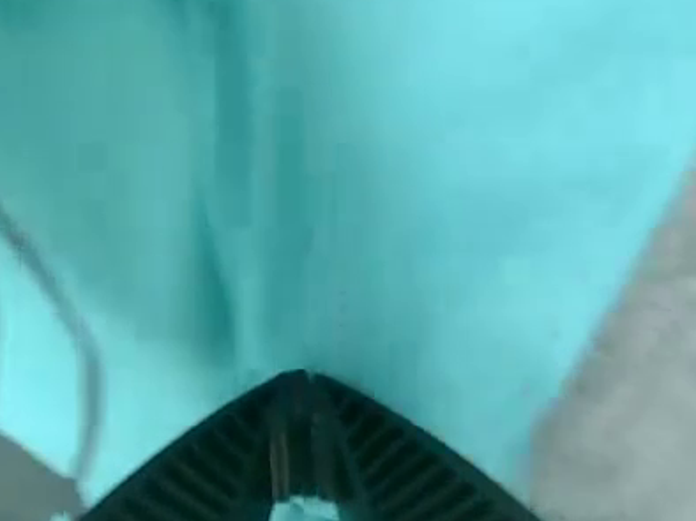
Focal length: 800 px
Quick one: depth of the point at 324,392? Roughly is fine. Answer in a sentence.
Seen from the camera, the point at 324,392 lies at a depth of 0.13 m.
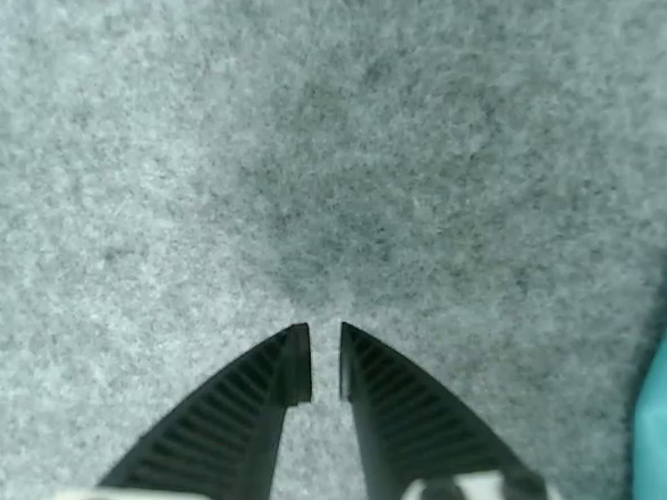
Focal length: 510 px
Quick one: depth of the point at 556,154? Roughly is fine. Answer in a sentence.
Seen from the camera, the point at 556,154 lies at a depth of 0.12 m.
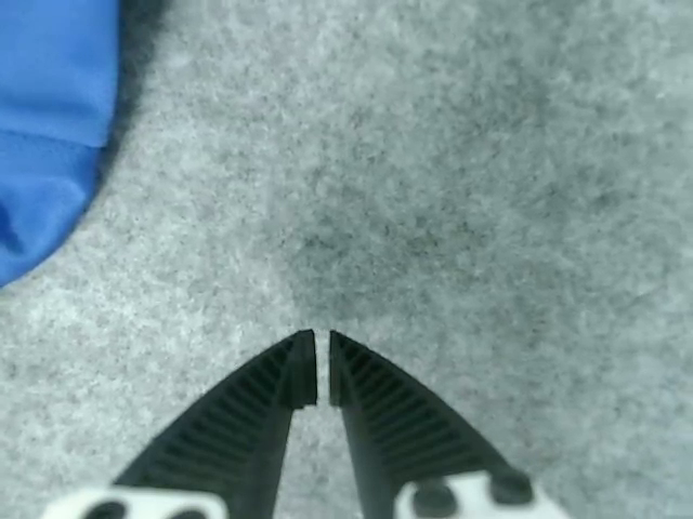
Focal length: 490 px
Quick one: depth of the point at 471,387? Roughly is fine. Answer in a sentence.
Seen from the camera, the point at 471,387 lies at a depth of 0.14 m.
